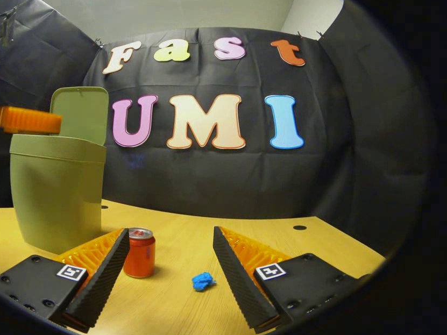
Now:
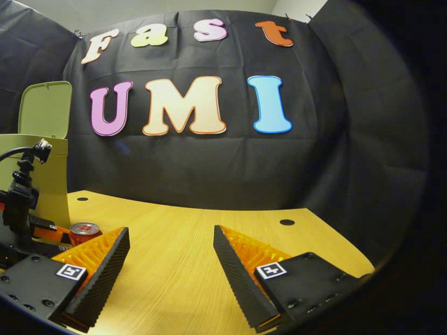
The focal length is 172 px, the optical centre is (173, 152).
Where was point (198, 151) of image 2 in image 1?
[219, 164]
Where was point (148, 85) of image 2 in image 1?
[172, 100]
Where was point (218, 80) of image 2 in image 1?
[238, 98]
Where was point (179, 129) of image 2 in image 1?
[202, 144]
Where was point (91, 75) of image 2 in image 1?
[113, 86]
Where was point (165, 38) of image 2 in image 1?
[187, 54]
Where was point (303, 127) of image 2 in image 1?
[313, 143]
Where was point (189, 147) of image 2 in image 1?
[211, 161]
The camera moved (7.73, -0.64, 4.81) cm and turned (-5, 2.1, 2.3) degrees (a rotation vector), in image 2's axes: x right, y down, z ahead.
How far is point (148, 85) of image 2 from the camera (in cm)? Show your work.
Match in image 1: (172, 100)
Lens distortion: too large to triangulate
Estimated depth ~ 84.0 cm
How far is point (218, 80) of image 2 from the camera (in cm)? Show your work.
Match in image 1: (238, 98)
Lens distortion: too large to triangulate
Estimated depth ~ 73.2 cm
